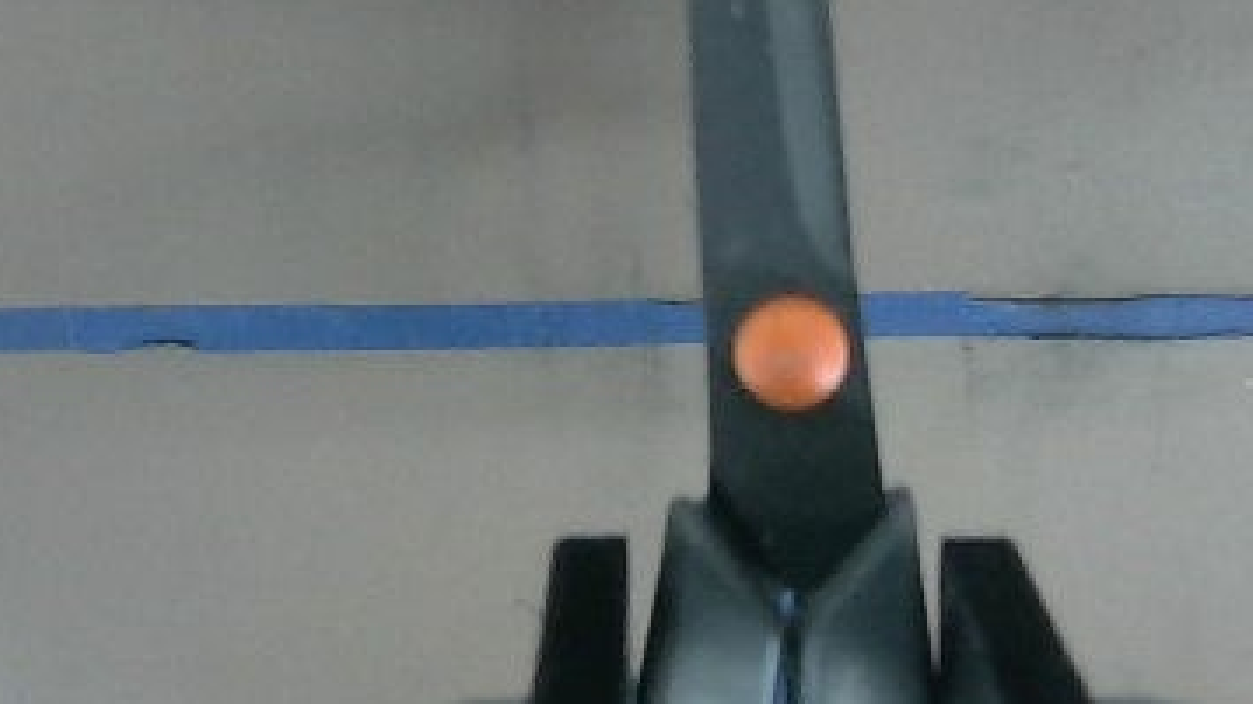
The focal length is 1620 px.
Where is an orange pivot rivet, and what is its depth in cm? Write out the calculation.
Position in the image: (792, 344)
Opposite edges: (752, 311), (834, 393)
Size in pixels = √((834 - 752)² + (393 - 311)²) = 116 px
Real size ≈ 1.1 cm
Distance from the camera = focal length × real size / size in pixels = 1620 × 1.1 / 116 = 15.4 cm
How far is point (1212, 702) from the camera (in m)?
0.339
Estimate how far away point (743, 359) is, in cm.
14.9
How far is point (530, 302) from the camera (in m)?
0.323
